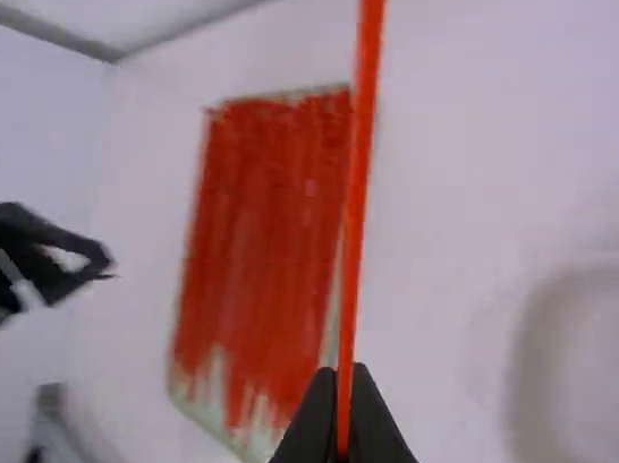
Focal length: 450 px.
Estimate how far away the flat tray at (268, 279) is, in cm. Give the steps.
Real span ≈ 38.3 cm
Edges: (237, 454), (281, 92)
Span in the image = √((281 - 237)² + (454 - 92)²) = 365 px
Depth = focal length · real span / span in the image = 450 · 38.3 / 365 = 47.2 cm
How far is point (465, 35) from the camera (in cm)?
34.0
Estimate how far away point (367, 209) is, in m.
0.383
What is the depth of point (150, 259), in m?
0.643
